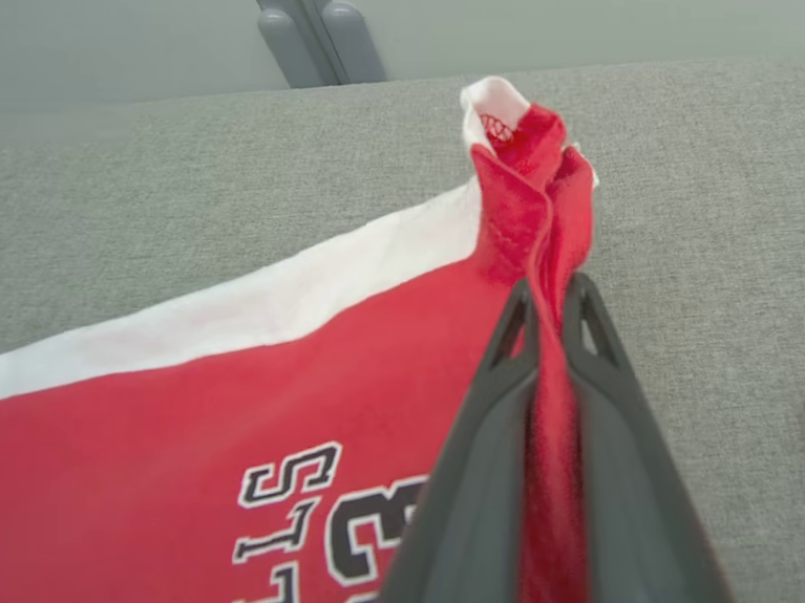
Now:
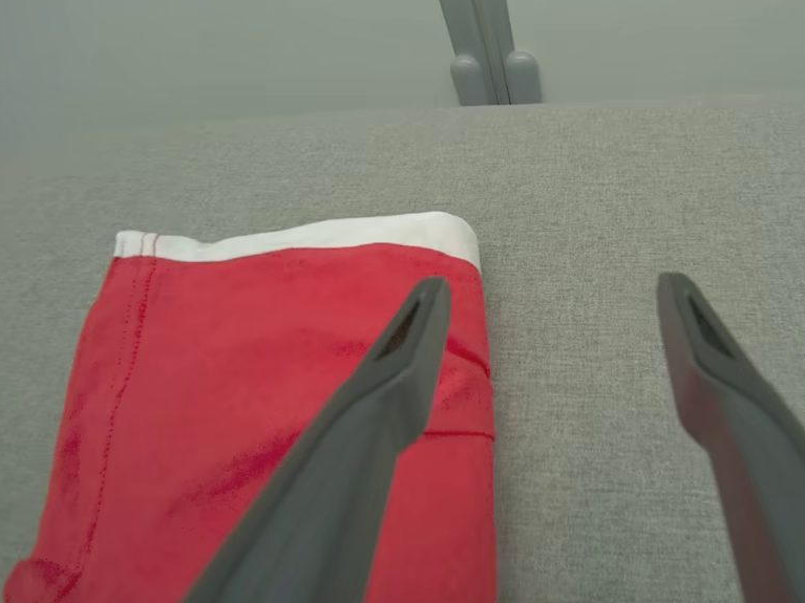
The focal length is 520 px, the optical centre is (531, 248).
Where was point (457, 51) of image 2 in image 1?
[261, 4]
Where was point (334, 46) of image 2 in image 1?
[107, 3]
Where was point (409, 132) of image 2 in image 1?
[128, 146]
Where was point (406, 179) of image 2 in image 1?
[104, 222]
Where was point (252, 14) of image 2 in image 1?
out of view
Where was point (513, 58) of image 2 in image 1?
[332, 10]
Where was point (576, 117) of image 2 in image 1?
[343, 116]
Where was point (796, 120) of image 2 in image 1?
[600, 112]
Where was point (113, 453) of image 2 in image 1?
out of view
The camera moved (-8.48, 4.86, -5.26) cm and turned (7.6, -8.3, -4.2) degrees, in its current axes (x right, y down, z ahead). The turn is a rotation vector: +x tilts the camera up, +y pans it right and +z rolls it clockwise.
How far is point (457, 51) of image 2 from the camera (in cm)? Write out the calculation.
In image 1: (261, 4)
Lens distortion: small
Without the rotation = (261, 4) rotated by (-7.6, 8.3, 4.2) degrees = (375, 81)
Parallax in x = 375 - 457 = -82 px
Pixels from centre = 375 - 531 = -156 px
Depth = (focal length * move right - pixels from centre * move ahead) / parallax = (520 * (-8.48) - (-156) * (-5.26)) / (-82) = (-4409.6 - 820.56) / (-82) = -5230.16 / (-82) = 63.8 cm
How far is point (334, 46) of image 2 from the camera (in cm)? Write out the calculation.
In image 1: (107, 3)
Lens distortion: too large to triangulate
Estimated depth: about 63.6 cm
